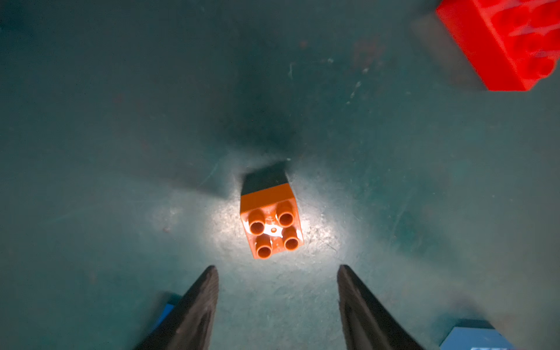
The camera is separated from the point at x=299, y=134 by eleven centimetres.
For the point at x=99, y=170 versus the point at x=86, y=20, the deeper object is the point at x=99, y=170.
The small orange brick at pixel x=272, y=222 has a depth from the camera of eleven centimetres.
The point at x=201, y=222 appears at a camera distance of twelve centimetres.
